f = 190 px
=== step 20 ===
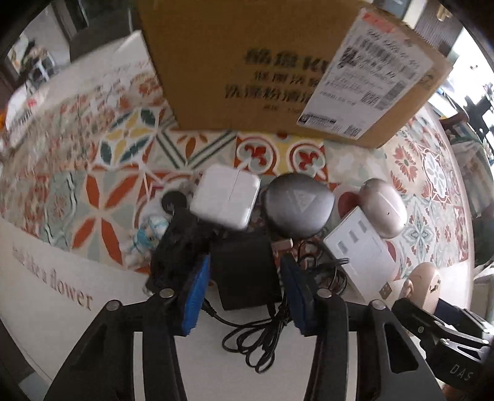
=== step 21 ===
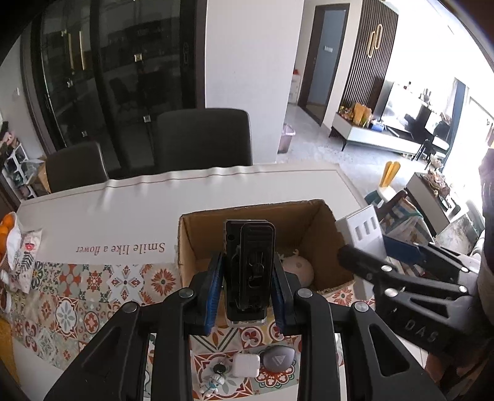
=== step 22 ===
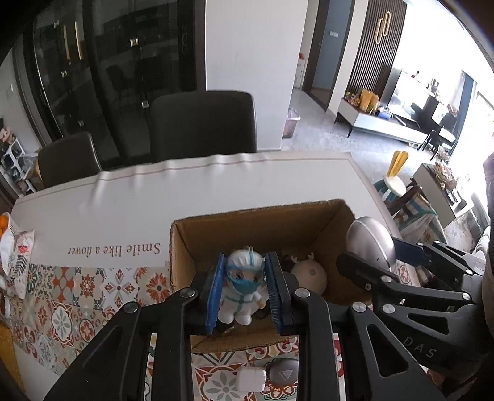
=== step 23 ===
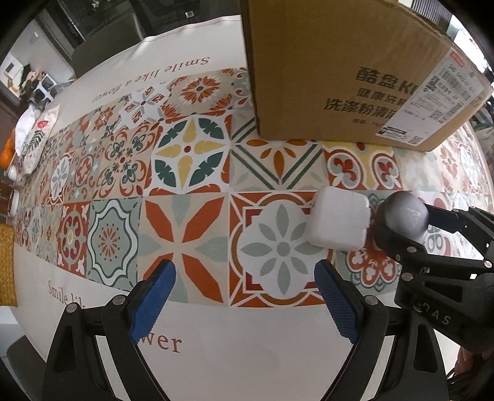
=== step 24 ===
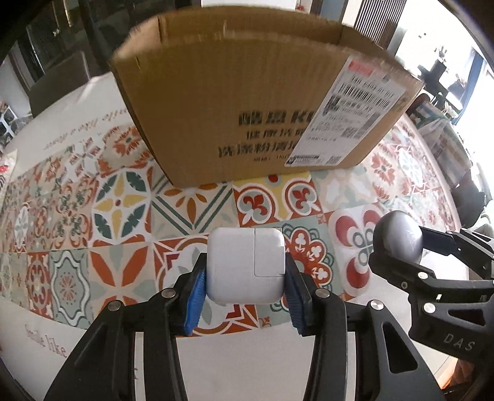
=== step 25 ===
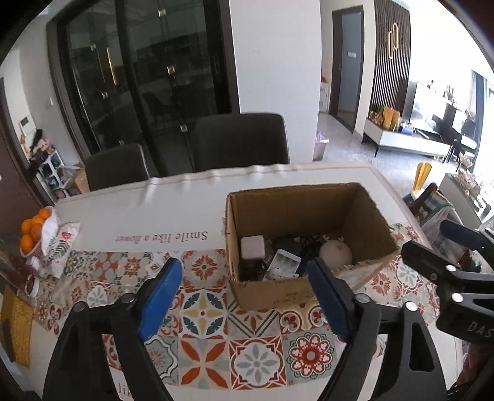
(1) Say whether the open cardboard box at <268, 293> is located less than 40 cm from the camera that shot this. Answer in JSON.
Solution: {"estimate": true}
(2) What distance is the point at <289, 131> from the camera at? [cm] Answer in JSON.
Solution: {"estimate_cm": 136.4}
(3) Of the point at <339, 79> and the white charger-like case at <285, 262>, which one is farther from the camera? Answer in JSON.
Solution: {"estimate": "point at <339, 79>"}
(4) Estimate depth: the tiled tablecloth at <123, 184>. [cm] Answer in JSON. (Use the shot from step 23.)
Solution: {"estimate_cm": 18.4}
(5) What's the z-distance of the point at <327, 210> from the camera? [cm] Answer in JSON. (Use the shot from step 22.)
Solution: {"estimate_cm": 25.3}
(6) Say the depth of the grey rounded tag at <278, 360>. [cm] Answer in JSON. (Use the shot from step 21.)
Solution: {"estimate_cm": 23.8}
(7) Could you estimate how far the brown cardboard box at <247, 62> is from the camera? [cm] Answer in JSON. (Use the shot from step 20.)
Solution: {"estimate_cm": 10.2}
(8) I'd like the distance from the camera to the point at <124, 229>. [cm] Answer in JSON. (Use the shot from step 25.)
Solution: {"estimate_cm": 46.1}
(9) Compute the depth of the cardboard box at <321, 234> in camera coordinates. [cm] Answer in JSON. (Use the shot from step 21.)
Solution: {"estimate_cm": 31.6}
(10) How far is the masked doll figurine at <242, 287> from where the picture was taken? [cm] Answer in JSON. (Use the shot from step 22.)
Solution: {"estimate_cm": 10.5}
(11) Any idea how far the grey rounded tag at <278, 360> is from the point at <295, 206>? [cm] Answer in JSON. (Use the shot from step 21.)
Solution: {"estimate_cm": 26.2}
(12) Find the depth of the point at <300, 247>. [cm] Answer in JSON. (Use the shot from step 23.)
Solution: {"estimate_cm": 14.9}
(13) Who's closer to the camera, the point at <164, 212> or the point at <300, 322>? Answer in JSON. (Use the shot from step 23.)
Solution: {"estimate": "point at <300, 322>"}
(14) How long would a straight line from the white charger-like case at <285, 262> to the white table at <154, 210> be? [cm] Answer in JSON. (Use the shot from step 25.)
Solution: {"estimate_cm": 38.9}
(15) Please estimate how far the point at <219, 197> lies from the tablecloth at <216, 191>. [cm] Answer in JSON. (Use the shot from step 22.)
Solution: {"estimate_cm": 1.9}
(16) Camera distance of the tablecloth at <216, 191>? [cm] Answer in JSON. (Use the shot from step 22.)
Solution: {"estimate_cm": 43.6}
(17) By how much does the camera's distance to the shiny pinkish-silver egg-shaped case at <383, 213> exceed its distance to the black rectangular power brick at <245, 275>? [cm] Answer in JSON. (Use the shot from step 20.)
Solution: {"estimate_cm": 2.0}
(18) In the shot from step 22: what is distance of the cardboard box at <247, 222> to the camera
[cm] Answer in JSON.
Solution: {"estimate_cm": 23.6}
